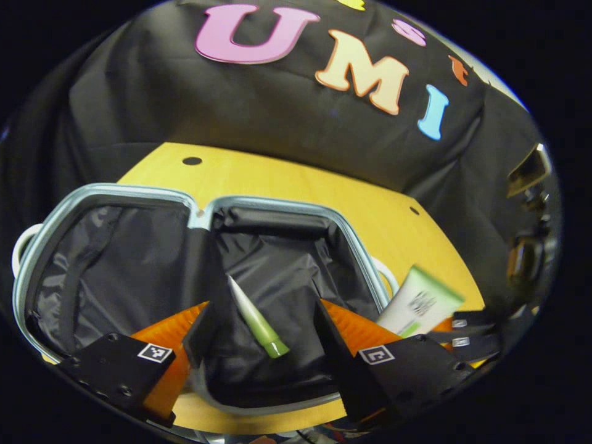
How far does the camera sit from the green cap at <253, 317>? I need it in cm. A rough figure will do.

around 18 cm

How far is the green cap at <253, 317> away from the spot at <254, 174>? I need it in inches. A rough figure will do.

around 16 in

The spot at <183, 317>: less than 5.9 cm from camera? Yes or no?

no

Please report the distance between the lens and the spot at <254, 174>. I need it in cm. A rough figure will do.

around 48 cm

